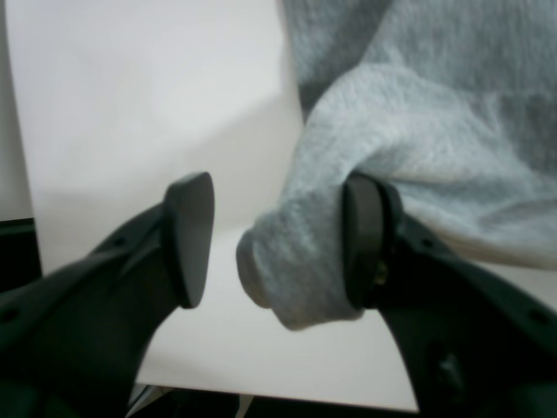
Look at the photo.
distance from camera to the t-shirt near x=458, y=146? 15.3 centimetres.
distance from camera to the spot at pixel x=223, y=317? 23.6 centimetres.
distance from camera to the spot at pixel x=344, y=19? 18.8 centimetres.
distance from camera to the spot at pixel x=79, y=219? 27.3 centimetres.
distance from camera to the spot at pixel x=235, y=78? 21.9 centimetres.
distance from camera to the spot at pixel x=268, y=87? 21.2 centimetres.
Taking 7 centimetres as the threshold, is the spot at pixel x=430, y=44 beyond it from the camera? Yes.
